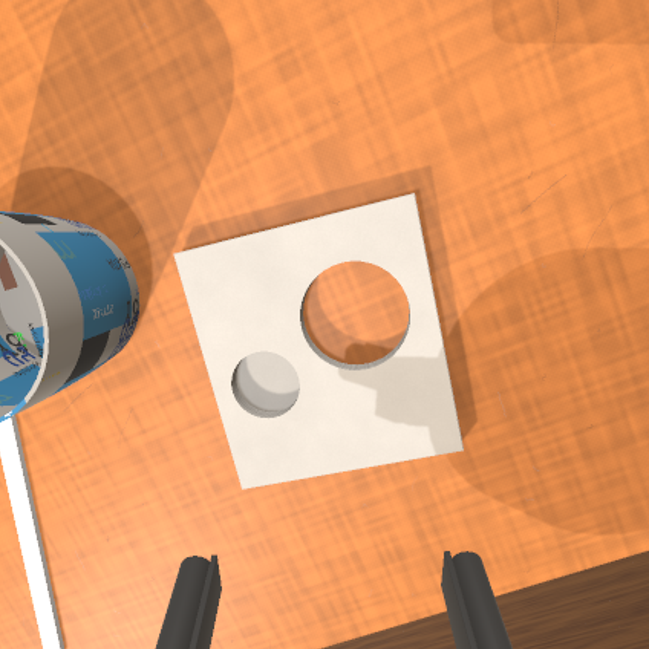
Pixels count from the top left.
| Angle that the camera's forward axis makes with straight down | 11 degrees |
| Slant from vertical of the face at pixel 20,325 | 90 degrees |
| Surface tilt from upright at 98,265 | 2 degrees |
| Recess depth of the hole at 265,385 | 0.9 cm |
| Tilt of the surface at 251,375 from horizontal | 0 degrees |
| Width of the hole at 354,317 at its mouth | 5.1 cm |
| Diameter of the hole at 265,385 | 3.4 cm |
